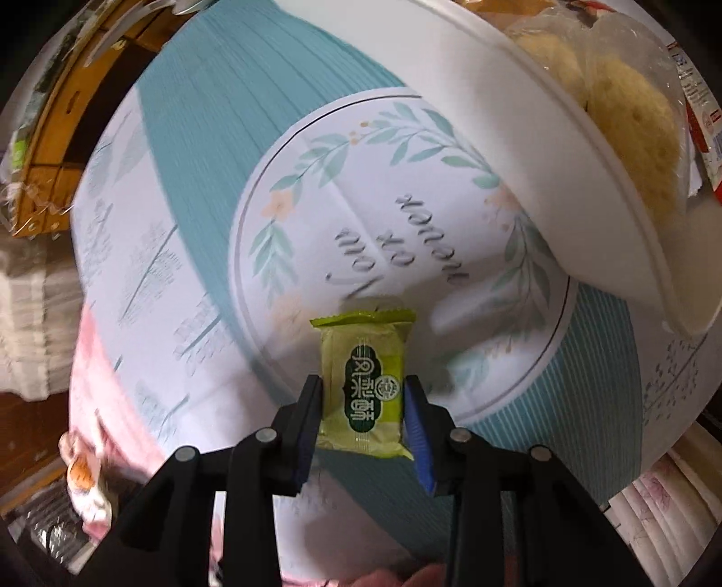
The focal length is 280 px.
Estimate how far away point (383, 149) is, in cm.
13.0
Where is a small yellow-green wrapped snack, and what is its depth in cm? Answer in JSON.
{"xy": [363, 384], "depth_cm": 11.5}
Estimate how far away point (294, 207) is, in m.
0.147
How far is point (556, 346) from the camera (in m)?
0.129
